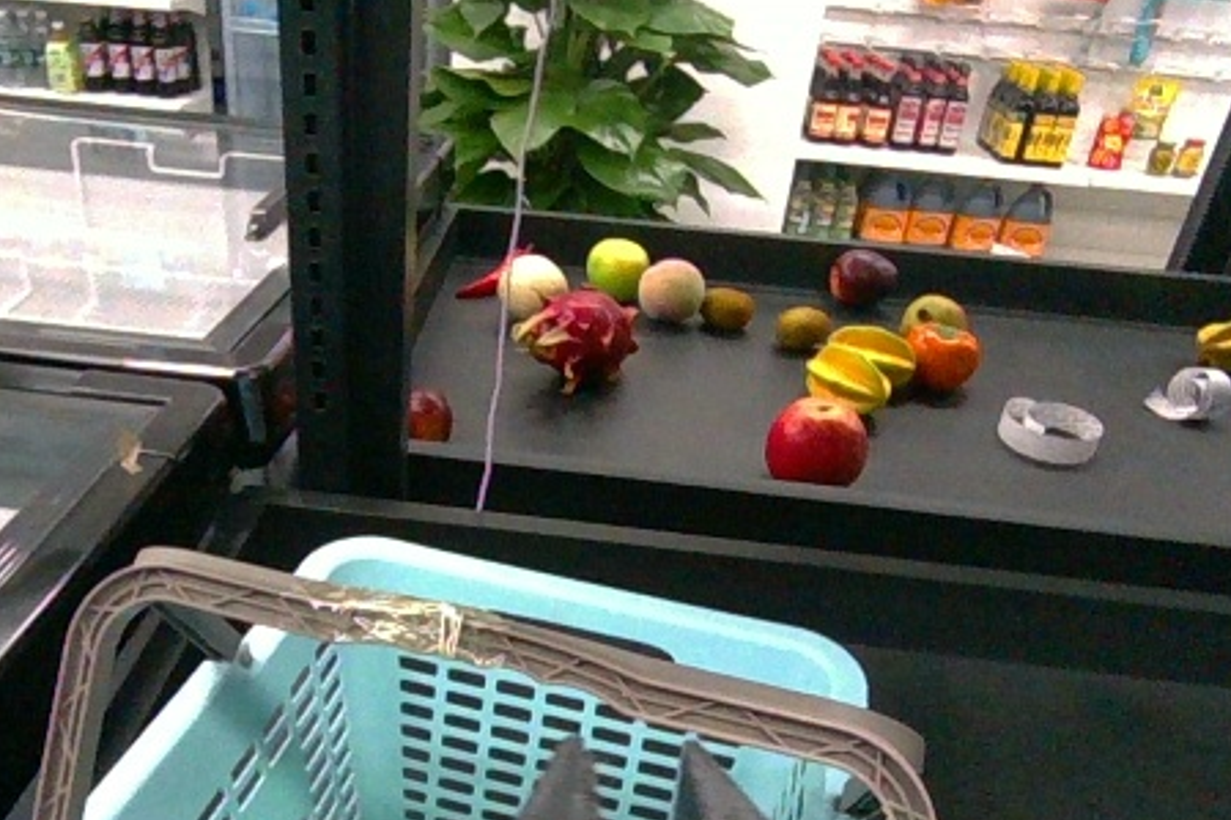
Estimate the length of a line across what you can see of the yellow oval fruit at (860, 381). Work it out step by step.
Real size ≈ 9.7 cm
Endpoints: (810, 362), (890, 392)
Size in pixels = √((890 - 810)² + (392 - 362)²) = 85 px
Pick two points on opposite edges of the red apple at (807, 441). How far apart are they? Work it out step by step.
Real size ≈ 9.6 cm
Endpoints: (766, 441), (867, 441)
Size in pixels = 867 - 766 = 101 px
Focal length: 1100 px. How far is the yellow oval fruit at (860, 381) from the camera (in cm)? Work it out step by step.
Depth = focal length × real size / size in pixels = 1100 × 9.7 / 85 = 125.5 cm
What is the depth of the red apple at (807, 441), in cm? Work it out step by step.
Depth = focal length × real size / size in pixels = 1100 × 9.6 / 101 = 104.6 cm
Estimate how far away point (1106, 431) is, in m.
1.235
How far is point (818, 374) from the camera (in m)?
1.234
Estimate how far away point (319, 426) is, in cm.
85.5
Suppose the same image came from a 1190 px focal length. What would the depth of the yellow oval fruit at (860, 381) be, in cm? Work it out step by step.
Depth = focal length × real size / size in pixels = 1190 × 9.7 / 85 = 135.8 cm
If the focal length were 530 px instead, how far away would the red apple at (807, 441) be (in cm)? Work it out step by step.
Depth = focal length × real size / size in pixels = 530 × 9.6 / 101 = 50.4 cm
